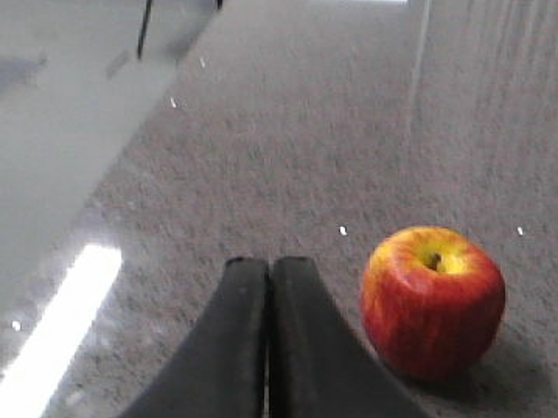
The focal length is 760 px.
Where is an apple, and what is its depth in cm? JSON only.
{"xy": [431, 289], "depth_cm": 36.3}
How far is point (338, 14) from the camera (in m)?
0.994
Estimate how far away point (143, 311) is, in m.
0.431
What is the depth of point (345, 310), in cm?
44.3
